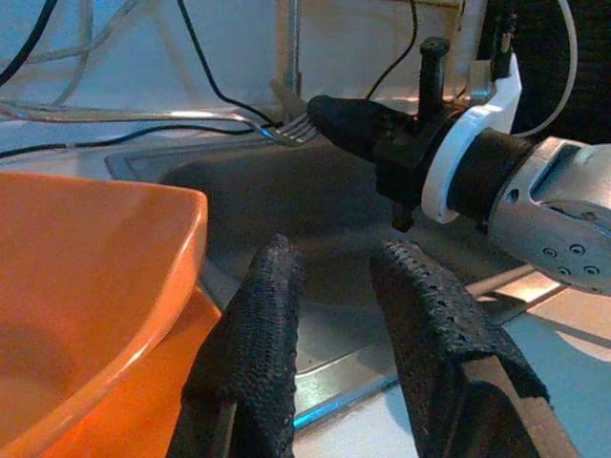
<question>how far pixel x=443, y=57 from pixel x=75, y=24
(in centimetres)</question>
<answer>approximately 44.4 cm</answer>
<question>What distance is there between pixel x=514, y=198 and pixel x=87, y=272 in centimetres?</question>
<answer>approximately 20.8 cm</answer>
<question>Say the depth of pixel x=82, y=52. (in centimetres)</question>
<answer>approximately 45.3 cm</answer>
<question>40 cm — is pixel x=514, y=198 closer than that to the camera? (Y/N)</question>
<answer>Y</answer>
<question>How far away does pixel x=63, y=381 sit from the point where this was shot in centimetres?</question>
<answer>approximately 15.3 cm</answer>
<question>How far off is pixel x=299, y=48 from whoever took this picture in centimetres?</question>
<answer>approximately 59.4 cm</answer>
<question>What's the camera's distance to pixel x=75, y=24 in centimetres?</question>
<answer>approximately 43.7 cm</answer>
